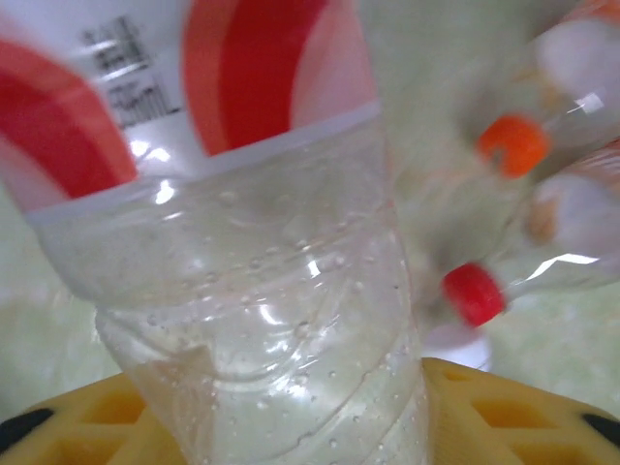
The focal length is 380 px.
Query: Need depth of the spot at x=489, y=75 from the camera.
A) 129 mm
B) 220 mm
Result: B)
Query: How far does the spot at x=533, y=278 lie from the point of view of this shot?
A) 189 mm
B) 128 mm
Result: A)
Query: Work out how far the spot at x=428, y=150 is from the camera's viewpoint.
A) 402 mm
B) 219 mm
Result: B)
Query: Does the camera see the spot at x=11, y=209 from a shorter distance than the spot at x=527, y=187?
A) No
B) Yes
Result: B)
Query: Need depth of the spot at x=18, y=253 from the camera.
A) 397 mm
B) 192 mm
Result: B)
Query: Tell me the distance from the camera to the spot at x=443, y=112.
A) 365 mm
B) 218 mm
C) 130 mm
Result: B)
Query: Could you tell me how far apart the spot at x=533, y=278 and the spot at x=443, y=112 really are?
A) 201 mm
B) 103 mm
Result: B)
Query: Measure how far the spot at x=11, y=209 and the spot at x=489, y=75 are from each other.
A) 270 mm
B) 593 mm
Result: A)
